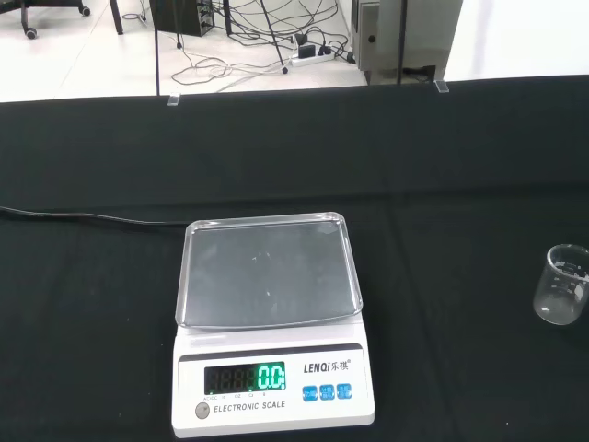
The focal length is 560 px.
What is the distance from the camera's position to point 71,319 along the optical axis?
25.66 inches

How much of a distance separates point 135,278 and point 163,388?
16.8 centimetres

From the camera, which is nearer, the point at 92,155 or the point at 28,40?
the point at 92,155

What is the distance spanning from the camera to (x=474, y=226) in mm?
758

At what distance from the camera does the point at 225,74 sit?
2741 mm

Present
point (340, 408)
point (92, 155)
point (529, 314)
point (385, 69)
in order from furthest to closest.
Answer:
point (385, 69) > point (92, 155) > point (529, 314) > point (340, 408)

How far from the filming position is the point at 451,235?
0.746m

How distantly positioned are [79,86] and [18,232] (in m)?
2.097

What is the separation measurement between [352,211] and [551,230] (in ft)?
0.863

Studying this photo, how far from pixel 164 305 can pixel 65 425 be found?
0.166 metres

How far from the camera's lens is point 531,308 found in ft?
2.133

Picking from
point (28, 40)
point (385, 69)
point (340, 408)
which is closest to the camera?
point (340, 408)

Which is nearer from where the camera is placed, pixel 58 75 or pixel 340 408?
pixel 340 408

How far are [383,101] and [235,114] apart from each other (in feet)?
0.880

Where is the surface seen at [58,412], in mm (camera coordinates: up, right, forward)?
(-190, -236, 562)

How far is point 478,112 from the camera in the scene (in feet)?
3.224

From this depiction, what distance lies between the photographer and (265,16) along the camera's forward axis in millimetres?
3153

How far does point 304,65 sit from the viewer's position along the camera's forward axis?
2796 millimetres

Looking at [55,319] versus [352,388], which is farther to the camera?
[55,319]

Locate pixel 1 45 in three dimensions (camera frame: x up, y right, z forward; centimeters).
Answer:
(93.7, -156.8, 300.8)

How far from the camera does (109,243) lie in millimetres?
748

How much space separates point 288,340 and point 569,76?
2.753ft

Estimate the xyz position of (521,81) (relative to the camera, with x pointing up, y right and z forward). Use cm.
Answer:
(26.4, 42.0, 106.4)
